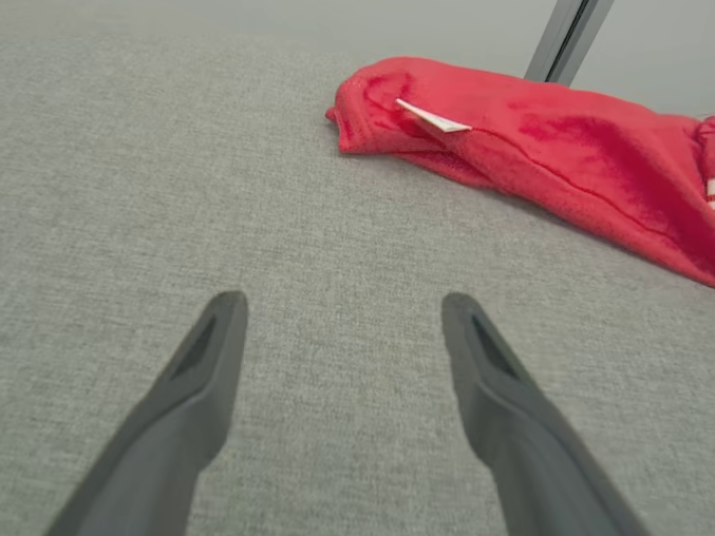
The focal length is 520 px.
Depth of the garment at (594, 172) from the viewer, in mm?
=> 238
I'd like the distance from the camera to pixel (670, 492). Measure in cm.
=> 15.1
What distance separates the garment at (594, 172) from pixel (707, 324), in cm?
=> 8.1
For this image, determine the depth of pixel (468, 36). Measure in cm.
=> 65.9
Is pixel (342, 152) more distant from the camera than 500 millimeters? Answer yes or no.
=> no
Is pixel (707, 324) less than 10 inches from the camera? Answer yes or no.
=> yes
